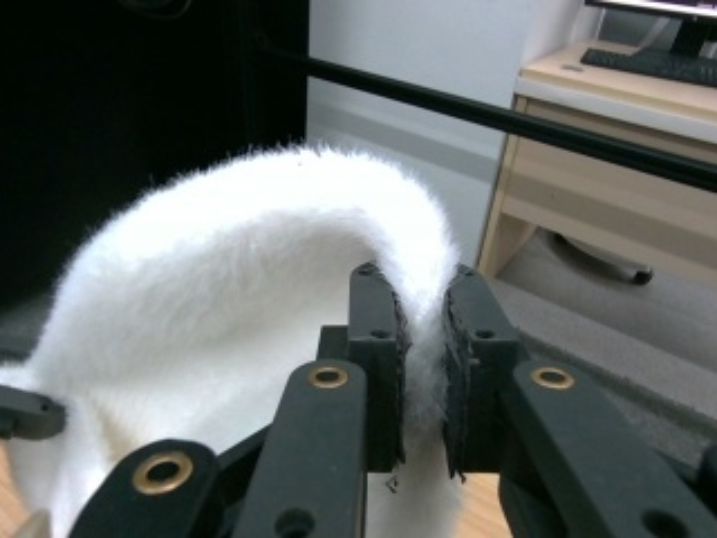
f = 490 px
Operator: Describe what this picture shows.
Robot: A dark robotic gripper pinches a fluffy white piece of fabric, with a desk holding a keyboard and monitor in the background.
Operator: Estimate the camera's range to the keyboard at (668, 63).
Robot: 1.26 m
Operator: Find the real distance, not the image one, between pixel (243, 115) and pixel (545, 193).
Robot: 0.91 m
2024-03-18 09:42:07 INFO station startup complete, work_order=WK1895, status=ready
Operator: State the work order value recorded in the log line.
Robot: The work order in the log line is WK1895.
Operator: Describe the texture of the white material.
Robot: Soft and fuzzy, like plush
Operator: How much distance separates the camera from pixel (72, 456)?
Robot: 0.20 m
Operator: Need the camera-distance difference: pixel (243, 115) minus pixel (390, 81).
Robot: 0.34 m
